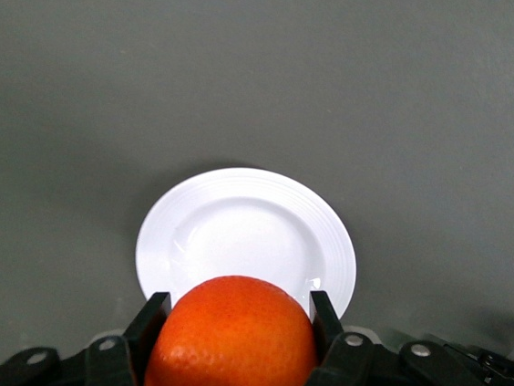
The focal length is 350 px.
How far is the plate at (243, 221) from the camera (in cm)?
33.7
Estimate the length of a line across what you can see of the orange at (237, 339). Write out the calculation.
True span: about 5.4 cm
Edge pixels: (158, 339), (313, 339)
Span in the image = 313 - 158 = 155 px
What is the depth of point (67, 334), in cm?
43.9
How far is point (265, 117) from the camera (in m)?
0.335
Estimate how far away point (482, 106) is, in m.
0.318
